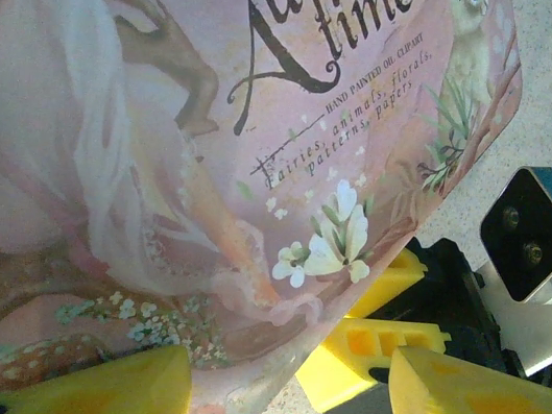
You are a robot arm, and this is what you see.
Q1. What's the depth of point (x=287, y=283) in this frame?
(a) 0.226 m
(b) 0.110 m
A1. (b) 0.110 m

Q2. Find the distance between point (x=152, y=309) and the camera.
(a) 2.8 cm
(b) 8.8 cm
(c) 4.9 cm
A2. (b) 8.8 cm

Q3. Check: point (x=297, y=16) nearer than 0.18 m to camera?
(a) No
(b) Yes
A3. (b) Yes

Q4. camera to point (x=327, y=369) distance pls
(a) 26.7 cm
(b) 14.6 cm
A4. (b) 14.6 cm

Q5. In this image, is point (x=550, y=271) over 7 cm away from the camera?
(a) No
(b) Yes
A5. (b) Yes

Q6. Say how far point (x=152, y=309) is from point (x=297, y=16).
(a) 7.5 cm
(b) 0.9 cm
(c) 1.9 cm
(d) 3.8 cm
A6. (a) 7.5 cm

